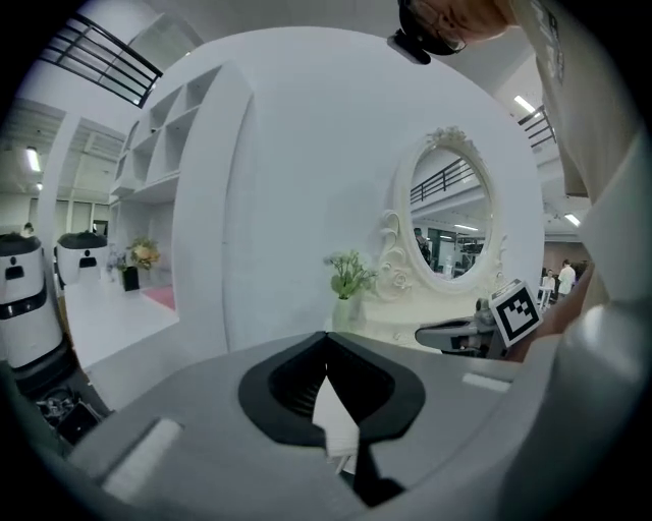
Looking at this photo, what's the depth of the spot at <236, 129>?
roughly 57.1cm
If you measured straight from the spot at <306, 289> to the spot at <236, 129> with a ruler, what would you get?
roughly 86.3cm
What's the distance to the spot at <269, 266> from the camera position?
roughly 63.4cm
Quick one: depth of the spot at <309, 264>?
roughly 61.5cm
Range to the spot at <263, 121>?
roughly 58.6cm
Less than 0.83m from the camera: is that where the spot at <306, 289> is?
yes
